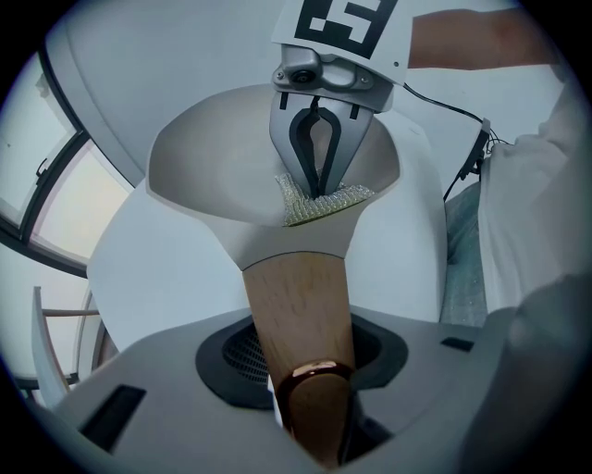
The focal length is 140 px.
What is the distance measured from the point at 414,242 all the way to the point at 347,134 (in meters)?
0.208

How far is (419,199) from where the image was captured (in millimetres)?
241

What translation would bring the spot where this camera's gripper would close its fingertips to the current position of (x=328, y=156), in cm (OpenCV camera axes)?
(2.2, -13.1, 1.7)

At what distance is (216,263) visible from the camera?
0.148 metres

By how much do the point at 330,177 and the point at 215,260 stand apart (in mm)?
161

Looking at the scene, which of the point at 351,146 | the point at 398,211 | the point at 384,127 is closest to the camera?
the point at 351,146

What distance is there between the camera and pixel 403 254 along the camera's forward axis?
0.190 metres

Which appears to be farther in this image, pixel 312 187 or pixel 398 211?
pixel 398 211

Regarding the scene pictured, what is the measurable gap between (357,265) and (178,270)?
231mm

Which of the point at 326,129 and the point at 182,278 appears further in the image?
the point at 326,129

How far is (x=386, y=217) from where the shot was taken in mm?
213

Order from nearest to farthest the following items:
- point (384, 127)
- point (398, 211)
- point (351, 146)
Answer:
point (351, 146)
point (384, 127)
point (398, 211)

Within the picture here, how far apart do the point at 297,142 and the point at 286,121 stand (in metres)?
0.023

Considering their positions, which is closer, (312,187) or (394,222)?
(312,187)

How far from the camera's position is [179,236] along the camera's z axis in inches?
6.09

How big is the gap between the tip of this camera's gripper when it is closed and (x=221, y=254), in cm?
11.2

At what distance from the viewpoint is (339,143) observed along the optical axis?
0.116 metres

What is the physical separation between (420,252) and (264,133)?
0.349 metres

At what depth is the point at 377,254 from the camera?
0.612 feet

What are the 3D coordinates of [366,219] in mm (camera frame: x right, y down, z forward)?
(107, -23, 207)

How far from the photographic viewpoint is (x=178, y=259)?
14.4 centimetres

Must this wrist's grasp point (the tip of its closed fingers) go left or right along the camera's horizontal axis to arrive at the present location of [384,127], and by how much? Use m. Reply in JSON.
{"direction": "right", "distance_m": 0.123}

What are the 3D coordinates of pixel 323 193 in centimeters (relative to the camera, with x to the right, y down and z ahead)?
(2.8, -4.7, 15.5)

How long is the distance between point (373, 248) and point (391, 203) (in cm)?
10.7

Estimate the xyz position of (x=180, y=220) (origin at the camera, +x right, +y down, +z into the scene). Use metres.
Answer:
(-0.166, -0.020, 0.162)

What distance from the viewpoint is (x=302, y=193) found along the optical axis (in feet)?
0.521
